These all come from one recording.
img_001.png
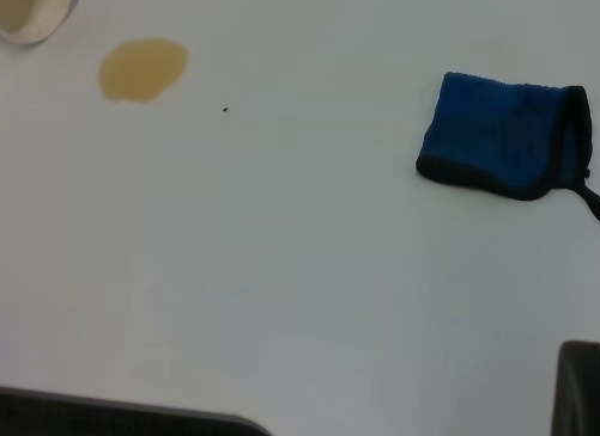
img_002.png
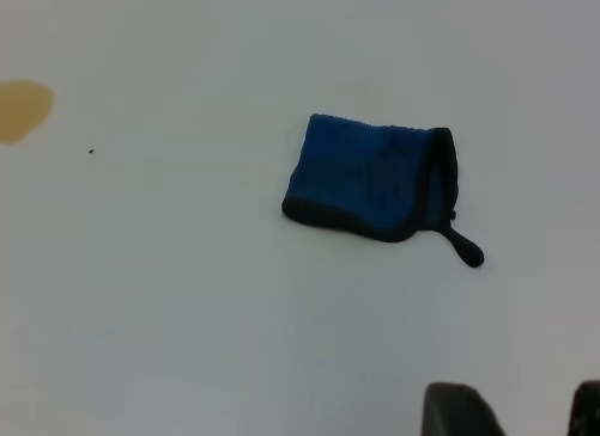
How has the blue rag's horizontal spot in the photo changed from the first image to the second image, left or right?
left
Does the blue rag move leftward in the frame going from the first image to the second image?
yes
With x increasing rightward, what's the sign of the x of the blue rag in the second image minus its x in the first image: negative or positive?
negative
